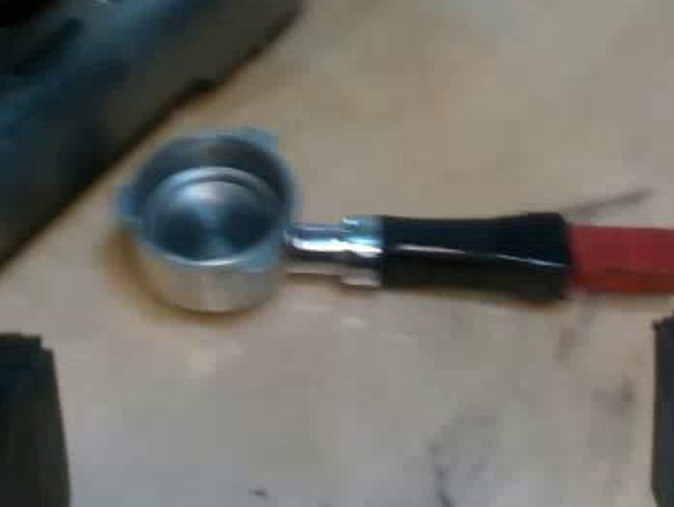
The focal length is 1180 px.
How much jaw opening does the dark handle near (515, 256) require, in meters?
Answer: 0.025m
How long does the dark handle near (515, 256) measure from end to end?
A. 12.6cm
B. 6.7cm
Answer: B
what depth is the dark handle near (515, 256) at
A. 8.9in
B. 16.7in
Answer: B
